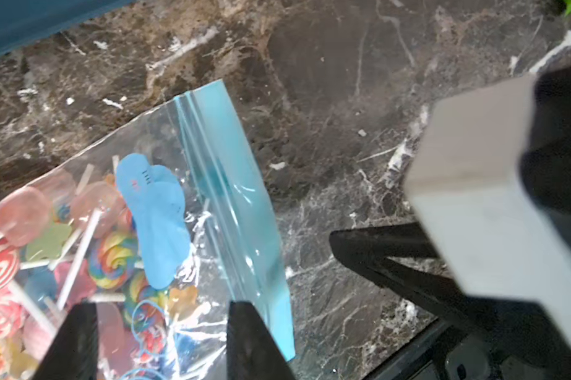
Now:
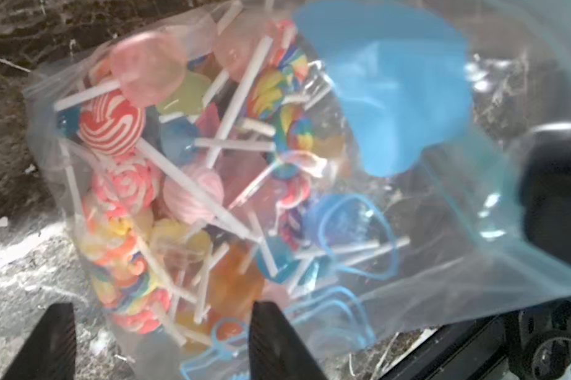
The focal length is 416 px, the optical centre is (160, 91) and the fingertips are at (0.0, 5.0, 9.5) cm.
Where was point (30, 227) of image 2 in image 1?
out of view
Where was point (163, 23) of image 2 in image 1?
[26, 181]
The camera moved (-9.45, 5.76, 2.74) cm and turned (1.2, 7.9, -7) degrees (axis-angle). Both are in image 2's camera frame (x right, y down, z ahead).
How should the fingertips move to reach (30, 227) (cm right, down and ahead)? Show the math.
Same point in image 1: out of view, so can't triangulate
Estimated depth ~ 14.4 cm
Right of the camera ~ -4.5 cm
Down from the camera ~ 4.4 cm
Offset = (right, down, depth) - fingertips = (-4.5, 4.4, 14.4) - (0.0, 5.0, 9.5) = (-4.5, -0.6, 4.9) cm
Between the fingers? no
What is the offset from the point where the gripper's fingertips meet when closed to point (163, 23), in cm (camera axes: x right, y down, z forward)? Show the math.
Same point in image 1: (26, 181)
Lens distortion: small
Corrected for the turn = (26, 181) rotated by (-1.2, -7.9, 7) degrees = (-53, 174)
Shift in x = -53 - 163 = -216 px
Pixels from centre = -53 - 160 = -213 px
Depth = (focal length * move right - pixels from centre * move ahead) / shift = (416 * (-9.45) - (-213) * 2.74) / (-216) = (-3931.2 - (-583.62)) / (-216) = -3347.58 / (-216) = 15.5 cm
Right of the camera = (x - centre x) * depth / focal length = (163 - 160) * 15.5 / 416 = 0.1 cm
Down from the camera = (y - centre y) * depth / focal length = (23 - 91) * 15.5 / 416 = -2.5 cm
Offset = (right, down, depth) - fingertips = (0.1, -2.5, 15.5) - (0.0, 5.0, 9.5) = (0.1, -7.5, 6.0) cm
Between the fingers? no
